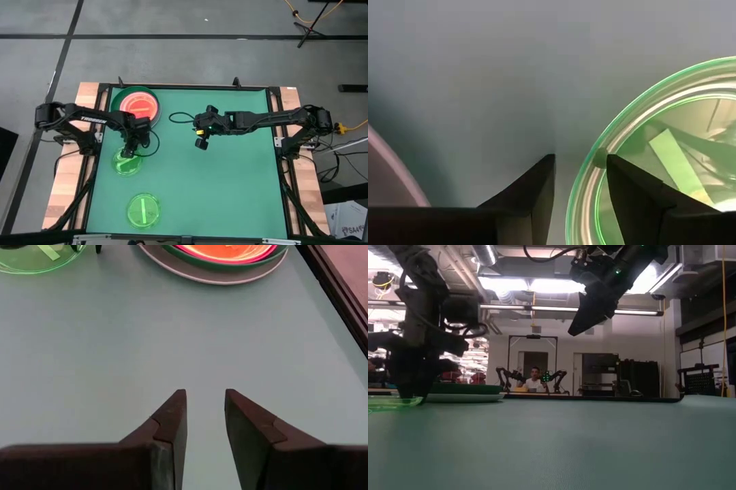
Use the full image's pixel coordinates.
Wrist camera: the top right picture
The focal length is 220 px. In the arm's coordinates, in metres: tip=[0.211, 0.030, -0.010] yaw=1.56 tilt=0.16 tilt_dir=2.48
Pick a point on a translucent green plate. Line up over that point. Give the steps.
Translucent green plate: pixel (680, 150)
Spot straight below the gripper: (577, 157)
Gap right in the picture ≈ 0.058 m
Gap up in the picture ≈ 0.002 m
Picture right, in the arm's axes = (cos(yaw), sin(yaw)) = (cos(1.56), sin(1.56)) = (0.011, 1.000)
Picture up, in the arm's axes = (-sin(yaw), cos(yaw)) = (-1.000, 0.011)
Move = gap right × picture right + gap up × picture up = 0.058 × (0.011, 1.000) + 0.002 × (-1.000, 0.011) = (-0.001, 0.058) m
Goal = tip + move = (0.211, 0.030) + (-0.001, 0.058) = (0.210, 0.088) m
Length of the move = √((-0.001)² + 0.058²) = 0.058 m
Lined up to begin with (within 0.02 m)? 0.058 ≥ 0.02, so no
